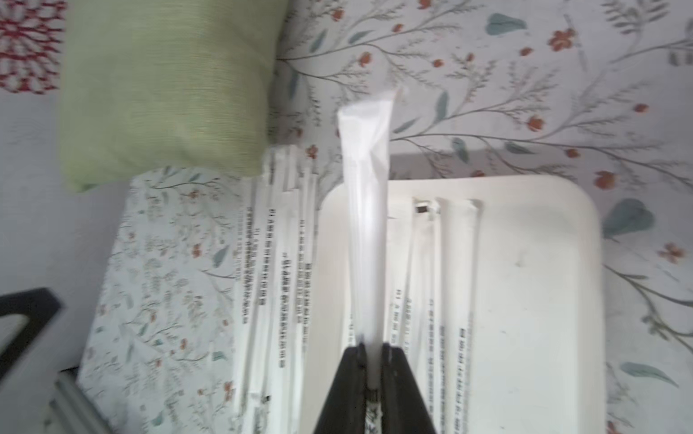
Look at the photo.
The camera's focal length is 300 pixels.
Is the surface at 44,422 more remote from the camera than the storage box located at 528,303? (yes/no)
yes
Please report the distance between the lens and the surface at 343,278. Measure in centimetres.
Roughly 27.1cm.
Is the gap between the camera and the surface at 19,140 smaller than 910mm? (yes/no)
yes
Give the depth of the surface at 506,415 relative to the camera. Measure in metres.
About 0.195m.
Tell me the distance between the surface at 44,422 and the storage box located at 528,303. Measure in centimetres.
Roughly 79.0cm in a straight line.
